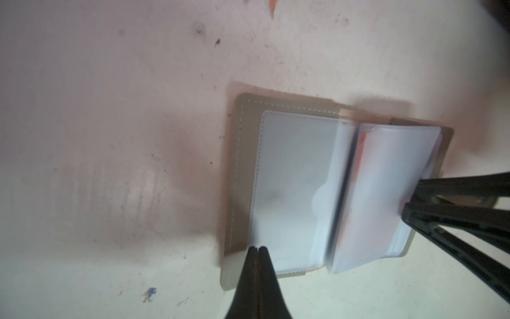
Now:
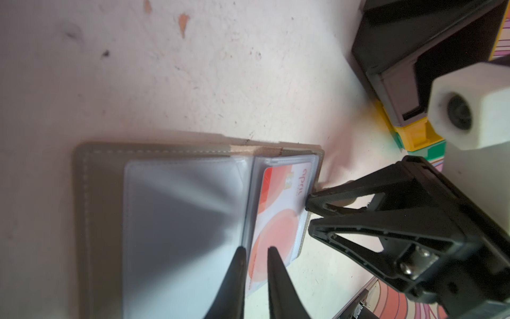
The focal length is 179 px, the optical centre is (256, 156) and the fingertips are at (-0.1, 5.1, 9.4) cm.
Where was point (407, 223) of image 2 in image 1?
out of view
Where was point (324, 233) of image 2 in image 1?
[424, 223]
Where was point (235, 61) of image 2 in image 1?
[319, 32]
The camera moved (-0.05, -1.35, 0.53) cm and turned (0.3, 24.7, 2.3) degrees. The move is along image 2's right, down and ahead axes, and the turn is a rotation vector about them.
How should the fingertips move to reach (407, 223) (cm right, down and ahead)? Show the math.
Same point in image 1: out of view, so can't triangulate
Estimated depth ≈ 11.1 cm
Right of the camera ≈ 9.4 cm
Down from the camera ≈ 3.9 cm
From the fingertips = (right, down, depth) − fingertips = (9.4, 3.9, 11.1) − (-0.1, 5.1, 9.4) = (9.5, -1.2, 1.7) cm
Between the fingers? no
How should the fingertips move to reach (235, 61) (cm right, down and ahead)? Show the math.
Same point in image 1: (319, 32)
Lens distortion: small, but non-square pixels can throw off triangulation
Estimated depth ≈ 8.6 cm
Right of the camera ≈ -1.0 cm
Down from the camera ≈ -4.3 cm
From the fingertips = (right, down, depth) − fingertips = (-1.0, -4.3, 8.6) − (-0.1, 5.1, 9.4) = (-0.9, -9.4, -0.8) cm
Between the fingers? no
